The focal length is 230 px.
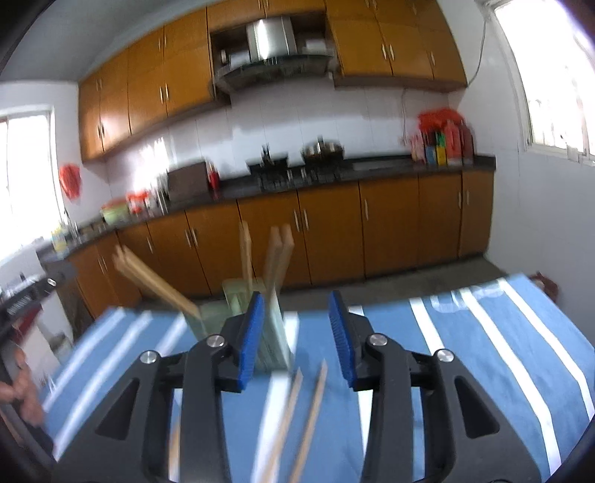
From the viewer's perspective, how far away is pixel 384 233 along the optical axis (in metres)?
1.438

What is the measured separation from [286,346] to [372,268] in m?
1.323

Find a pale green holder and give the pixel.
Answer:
[238, 301]

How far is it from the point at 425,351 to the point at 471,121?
203.6 centimetres

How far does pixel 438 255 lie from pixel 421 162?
2.511 feet

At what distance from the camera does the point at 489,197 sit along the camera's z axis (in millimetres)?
1290

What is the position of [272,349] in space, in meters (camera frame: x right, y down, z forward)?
(-0.033, 0.152, 0.297)

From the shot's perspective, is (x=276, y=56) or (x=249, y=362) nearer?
(x=249, y=362)

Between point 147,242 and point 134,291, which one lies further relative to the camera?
point 134,291

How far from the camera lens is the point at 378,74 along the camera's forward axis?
1.224 m

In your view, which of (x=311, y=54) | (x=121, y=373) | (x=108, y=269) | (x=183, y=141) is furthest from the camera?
(x=183, y=141)

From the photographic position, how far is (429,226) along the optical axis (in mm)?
1405

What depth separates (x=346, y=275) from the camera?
156.5cm

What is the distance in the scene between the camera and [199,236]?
4.838 feet

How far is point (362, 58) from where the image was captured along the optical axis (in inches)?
46.35

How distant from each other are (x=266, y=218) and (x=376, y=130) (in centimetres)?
121.7

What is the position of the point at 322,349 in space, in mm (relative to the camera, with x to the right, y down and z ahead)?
(45, 186, 363)

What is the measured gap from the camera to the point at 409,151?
174.3 centimetres
